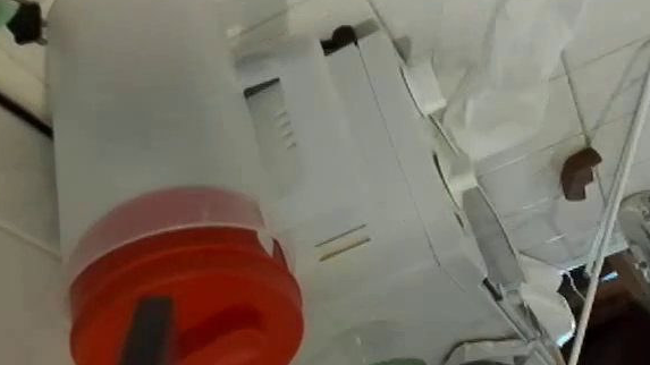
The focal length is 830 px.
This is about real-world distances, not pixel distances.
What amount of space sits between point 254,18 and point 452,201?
180 millimetres

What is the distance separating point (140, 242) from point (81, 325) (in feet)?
0.16

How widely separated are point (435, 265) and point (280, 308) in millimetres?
137

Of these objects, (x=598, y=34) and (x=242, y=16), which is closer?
(x=242, y=16)

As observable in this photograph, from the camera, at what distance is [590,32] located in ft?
2.23

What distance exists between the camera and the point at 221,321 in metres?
0.39

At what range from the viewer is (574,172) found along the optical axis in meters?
0.85

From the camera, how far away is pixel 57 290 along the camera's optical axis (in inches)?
20.45

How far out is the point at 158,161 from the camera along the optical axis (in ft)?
1.42

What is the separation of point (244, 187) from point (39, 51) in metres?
0.19

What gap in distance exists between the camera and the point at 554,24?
64.4 cm

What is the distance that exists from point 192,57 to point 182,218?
0.387 feet

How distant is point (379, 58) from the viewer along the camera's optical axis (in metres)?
0.58

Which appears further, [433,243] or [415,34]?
[415,34]

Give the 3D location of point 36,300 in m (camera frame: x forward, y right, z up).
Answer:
(0.495, -0.178, -0.073)

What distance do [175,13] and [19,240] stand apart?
17.1cm

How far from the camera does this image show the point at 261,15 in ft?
1.85

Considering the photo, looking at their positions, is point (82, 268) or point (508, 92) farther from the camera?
point (508, 92)

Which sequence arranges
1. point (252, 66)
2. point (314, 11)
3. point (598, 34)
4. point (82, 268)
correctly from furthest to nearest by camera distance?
point (598, 34)
point (314, 11)
point (252, 66)
point (82, 268)

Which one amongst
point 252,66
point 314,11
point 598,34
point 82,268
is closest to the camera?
point 82,268

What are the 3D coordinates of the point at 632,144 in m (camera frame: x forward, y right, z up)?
(0.825, 0.289, 0.035)

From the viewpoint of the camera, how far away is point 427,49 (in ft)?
2.11

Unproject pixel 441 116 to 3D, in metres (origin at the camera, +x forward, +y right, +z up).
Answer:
(0.708, 0.095, 0.054)
